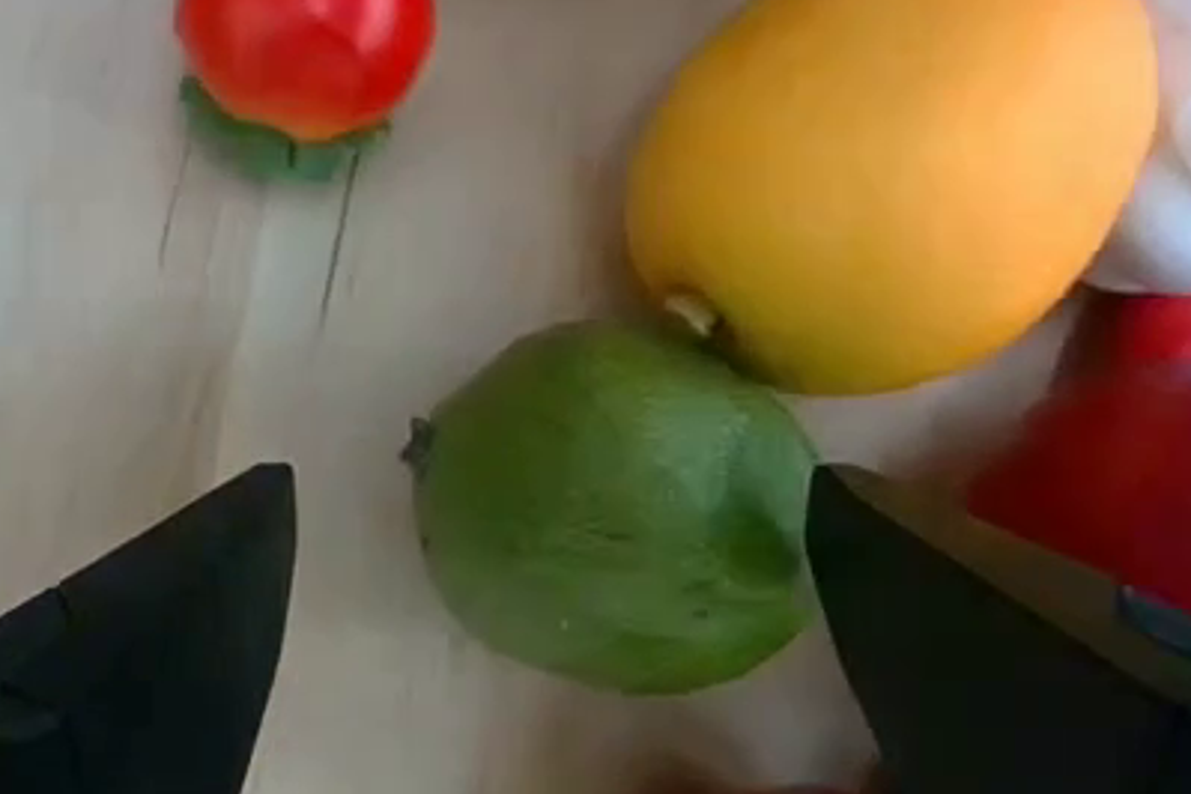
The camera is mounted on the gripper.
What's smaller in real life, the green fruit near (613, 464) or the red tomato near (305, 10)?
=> red tomato
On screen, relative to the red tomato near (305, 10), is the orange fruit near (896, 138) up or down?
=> down
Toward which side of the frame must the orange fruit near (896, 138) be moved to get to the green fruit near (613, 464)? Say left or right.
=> left
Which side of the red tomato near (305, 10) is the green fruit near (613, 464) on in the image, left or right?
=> right
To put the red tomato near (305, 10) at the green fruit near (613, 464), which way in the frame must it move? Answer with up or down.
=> down
